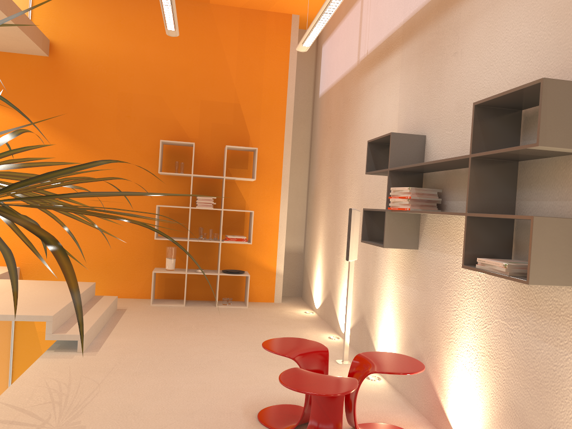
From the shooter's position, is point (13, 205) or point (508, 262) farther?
point (508, 262)

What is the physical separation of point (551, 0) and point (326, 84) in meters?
4.21

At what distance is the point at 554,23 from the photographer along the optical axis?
7.23ft

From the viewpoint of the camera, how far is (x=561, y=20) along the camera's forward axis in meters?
2.16

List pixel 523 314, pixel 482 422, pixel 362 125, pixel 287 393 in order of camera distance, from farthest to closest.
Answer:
pixel 362 125, pixel 287 393, pixel 482 422, pixel 523 314

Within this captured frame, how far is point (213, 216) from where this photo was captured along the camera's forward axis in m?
6.47

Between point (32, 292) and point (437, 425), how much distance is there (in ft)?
12.7

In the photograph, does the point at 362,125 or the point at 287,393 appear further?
the point at 362,125

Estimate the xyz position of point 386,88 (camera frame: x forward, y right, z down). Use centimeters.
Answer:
(422, 85, -107)

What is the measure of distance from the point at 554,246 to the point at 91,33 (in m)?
5.96

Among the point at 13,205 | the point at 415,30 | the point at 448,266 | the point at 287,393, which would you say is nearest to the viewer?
the point at 13,205

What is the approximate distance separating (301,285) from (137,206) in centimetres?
257

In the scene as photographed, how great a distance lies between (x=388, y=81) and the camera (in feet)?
13.7

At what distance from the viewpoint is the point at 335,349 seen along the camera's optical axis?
15.1 feet

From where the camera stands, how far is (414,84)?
3654 millimetres

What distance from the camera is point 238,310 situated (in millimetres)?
5998

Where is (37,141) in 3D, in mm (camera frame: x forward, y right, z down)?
(6080, -3055, -895)

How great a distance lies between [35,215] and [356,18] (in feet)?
14.6

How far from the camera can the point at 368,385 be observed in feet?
12.1

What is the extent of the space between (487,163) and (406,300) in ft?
4.84

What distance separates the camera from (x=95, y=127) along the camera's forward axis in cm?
619

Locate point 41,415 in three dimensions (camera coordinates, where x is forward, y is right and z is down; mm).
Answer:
(2871, -1416, 1164)

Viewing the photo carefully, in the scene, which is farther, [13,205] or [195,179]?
[195,179]
